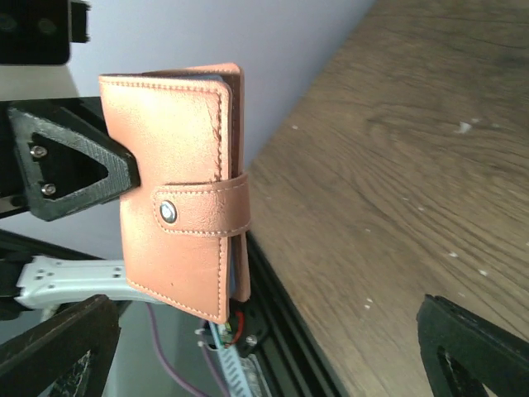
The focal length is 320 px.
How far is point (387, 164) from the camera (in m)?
0.458
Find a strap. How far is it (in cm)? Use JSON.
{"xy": [208, 210], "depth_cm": 12.5}
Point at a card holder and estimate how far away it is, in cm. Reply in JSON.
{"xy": [177, 119], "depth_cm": 12.4}
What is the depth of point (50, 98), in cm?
19.0
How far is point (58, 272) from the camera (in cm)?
45.1
